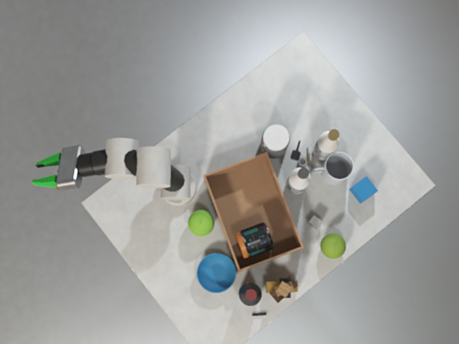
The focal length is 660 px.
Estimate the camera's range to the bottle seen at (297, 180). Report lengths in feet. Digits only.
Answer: 6.0
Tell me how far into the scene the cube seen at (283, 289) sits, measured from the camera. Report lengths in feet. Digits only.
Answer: 6.0
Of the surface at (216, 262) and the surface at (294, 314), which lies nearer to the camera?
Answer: surface at (216, 262)
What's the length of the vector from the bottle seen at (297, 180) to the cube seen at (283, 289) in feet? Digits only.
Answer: 1.0
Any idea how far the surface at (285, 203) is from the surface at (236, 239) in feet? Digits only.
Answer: 0.6
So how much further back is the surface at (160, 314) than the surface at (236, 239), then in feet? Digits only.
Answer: 2.7
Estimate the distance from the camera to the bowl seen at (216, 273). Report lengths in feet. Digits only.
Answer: 6.5
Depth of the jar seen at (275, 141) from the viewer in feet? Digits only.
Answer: 6.2
